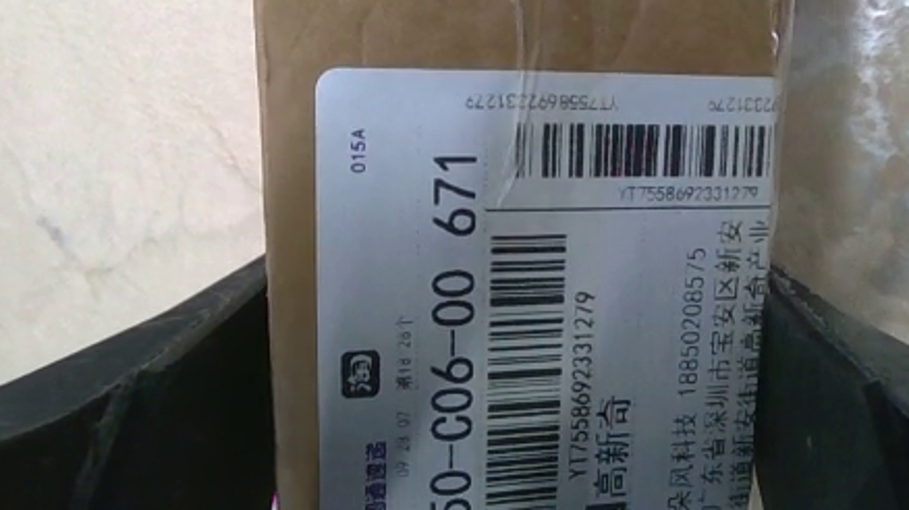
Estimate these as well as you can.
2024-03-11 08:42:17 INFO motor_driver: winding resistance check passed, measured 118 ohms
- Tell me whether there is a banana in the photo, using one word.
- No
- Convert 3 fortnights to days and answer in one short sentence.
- Three fortnights is 42 days.
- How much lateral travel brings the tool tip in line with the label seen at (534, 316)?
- 0.3 cm to the right
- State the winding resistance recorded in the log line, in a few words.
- 118 ohms
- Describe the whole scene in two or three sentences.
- A brown cardboard package with a white shipping label is held between two dark gripper fingers. The label carries barcodes, numbers and Chinese text, and it appears turned sideways. Behind the package is a pale, marble-like surface.
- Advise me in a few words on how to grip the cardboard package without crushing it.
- Grip its sides gently and evenly.
